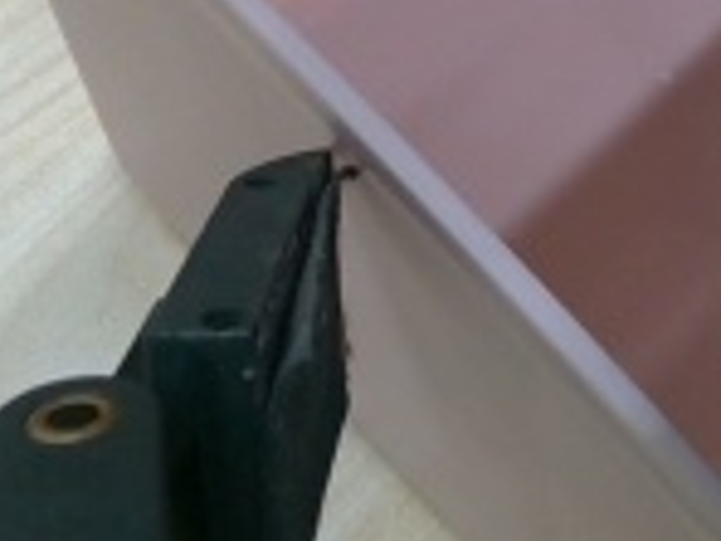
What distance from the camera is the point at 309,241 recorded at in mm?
87

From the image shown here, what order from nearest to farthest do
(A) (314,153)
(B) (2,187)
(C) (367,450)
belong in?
1. (A) (314,153)
2. (C) (367,450)
3. (B) (2,187)

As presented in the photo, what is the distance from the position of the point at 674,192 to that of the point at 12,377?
140 millimetres

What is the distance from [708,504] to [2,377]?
162 millimetres

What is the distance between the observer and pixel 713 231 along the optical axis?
221 mm

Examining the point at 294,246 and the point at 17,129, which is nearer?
the point at 294,246

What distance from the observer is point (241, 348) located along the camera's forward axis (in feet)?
0.23

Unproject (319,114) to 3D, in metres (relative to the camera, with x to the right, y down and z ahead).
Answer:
(-0.003, -0.014, 0.092)

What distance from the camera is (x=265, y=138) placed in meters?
0.12

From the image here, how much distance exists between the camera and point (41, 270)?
220 millimetres

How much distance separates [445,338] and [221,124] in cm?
4.7

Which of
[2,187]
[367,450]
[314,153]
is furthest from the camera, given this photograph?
[2,187]

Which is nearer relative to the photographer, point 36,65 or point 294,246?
point 294,246

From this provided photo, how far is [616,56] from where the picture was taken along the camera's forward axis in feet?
0.78

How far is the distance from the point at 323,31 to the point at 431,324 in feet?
0.48

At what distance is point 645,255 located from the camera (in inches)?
8.64

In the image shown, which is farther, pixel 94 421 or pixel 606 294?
pixel 606 294

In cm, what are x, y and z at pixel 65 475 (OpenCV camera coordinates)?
(-1.7, 1.2, 6.5)

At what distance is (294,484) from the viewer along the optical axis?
7.9 cm

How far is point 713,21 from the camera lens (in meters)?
0.24

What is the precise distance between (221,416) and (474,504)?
103 mm

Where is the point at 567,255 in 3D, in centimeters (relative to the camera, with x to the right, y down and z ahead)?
(4.4, -0.3, 22.0)

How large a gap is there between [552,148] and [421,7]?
4.6cm
